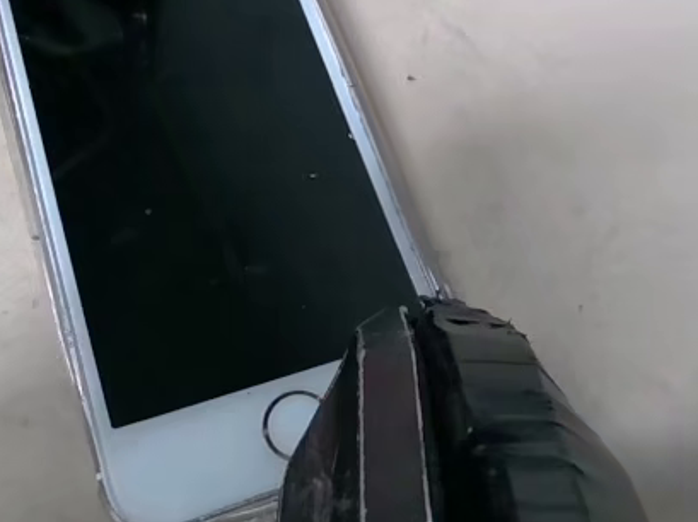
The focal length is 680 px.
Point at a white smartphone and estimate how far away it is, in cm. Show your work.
Position in the image: (222, 229)
Opposite edges: (39, 241), (379, 152)
Size in the image = √((379 − 39)² + (241 − 152)²) = 351 px
Physical size ≈ 5.7 cm
Distance = focal length × physical size / size in the image = 680 × 5.7 / 351 = 11.0 cm
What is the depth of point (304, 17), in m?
0.12
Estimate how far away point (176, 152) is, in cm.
11.1
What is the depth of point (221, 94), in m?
0.12
